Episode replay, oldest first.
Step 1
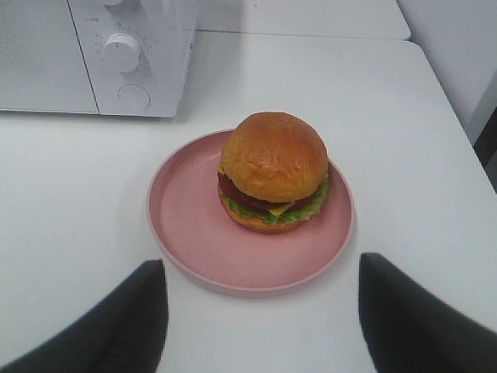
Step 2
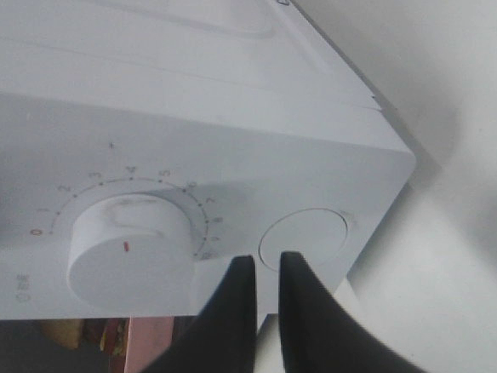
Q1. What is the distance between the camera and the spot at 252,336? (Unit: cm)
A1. 9.9 centimetres

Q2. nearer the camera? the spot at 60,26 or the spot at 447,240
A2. the spot at 60,26

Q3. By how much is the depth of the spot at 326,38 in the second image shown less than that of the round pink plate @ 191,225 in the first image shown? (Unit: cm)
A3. 17.6 centimetres

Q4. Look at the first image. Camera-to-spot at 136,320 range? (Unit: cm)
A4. 9.2 centimetres

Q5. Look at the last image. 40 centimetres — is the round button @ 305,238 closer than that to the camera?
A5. yes

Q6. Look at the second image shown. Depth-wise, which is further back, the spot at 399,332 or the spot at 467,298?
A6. the spot at 399,332

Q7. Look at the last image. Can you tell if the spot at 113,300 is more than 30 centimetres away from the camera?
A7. no

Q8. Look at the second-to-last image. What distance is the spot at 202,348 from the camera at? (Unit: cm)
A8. 35.7 centimetres

